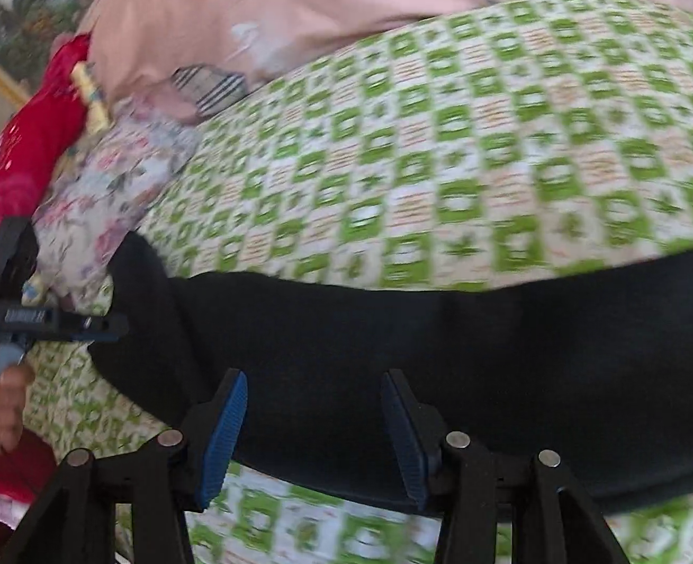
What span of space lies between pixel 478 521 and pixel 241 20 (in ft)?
1.90

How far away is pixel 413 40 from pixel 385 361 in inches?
15.51

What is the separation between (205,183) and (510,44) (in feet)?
1.60

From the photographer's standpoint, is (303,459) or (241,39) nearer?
(303,459)

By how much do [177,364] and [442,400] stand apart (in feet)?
0.82

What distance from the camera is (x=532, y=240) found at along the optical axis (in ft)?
0.66

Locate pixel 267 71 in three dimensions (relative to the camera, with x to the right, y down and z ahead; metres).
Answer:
(-0.121, -0.348, 0.445)

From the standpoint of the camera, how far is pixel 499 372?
0.16 metres

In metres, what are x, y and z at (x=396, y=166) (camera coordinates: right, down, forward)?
(0.051, -0.113, 0.305)

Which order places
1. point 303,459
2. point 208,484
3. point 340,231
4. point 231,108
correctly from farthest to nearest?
point 231,108
point 340,231
point 303,459
point 208,484

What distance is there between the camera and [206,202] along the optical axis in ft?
1.48

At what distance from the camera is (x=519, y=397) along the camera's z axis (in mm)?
145

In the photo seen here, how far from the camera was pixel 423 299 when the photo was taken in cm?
19.9

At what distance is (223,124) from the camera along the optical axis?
53.0 cm

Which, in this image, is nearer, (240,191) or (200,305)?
(200,305)

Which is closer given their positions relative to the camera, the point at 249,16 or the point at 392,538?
the point at 392,538

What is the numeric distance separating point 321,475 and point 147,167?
2.061ft

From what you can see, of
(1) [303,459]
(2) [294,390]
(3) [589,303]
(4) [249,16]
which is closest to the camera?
(3) [589,303]

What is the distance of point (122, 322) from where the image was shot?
23.4cm

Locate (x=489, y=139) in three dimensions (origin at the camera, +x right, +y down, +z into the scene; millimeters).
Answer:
(137, -133, 264)

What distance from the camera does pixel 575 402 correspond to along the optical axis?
12.8 cm

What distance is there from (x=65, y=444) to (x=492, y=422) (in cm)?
62.5

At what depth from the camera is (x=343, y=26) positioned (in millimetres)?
361
